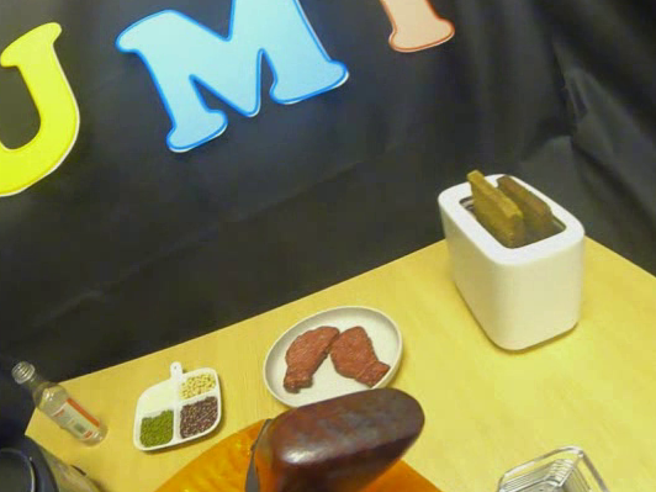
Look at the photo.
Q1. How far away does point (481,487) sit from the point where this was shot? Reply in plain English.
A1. It's 29.5 centimetres away.

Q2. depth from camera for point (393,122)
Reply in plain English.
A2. Its depth is about 75.1 centimetres.

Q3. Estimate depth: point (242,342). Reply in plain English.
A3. That's 66.6 centimetres.

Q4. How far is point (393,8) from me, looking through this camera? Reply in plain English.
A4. 66.7 centimetres.

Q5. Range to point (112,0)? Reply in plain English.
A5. It's 50.5 centimetres away.

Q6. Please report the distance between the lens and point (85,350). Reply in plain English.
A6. That's 71.9 centimetres.

